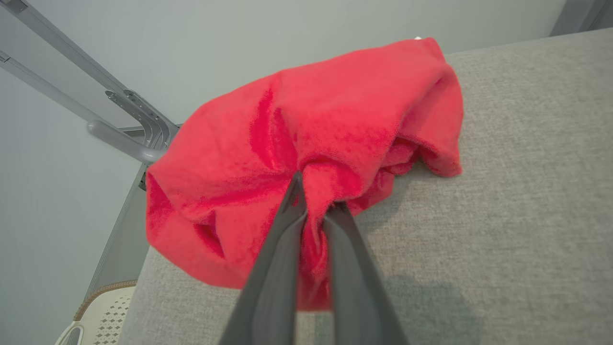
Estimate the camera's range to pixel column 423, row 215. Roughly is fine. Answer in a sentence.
It's about 114 mm away.
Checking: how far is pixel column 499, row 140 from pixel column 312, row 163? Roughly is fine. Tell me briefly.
Close to 106 mm.
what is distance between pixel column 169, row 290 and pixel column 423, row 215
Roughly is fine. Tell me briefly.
Somewhere around 160 mm.
